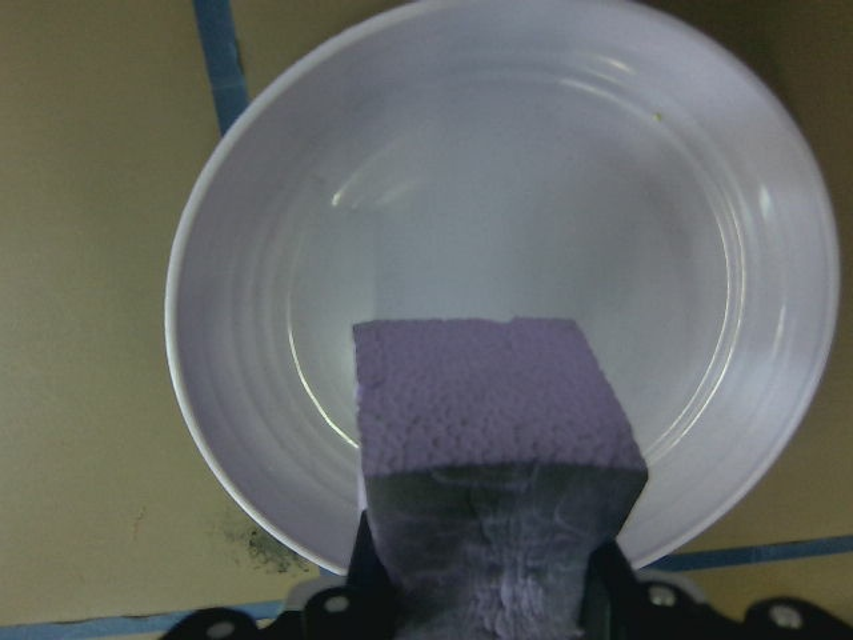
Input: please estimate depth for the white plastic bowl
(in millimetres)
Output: Approx. 187 millimeters
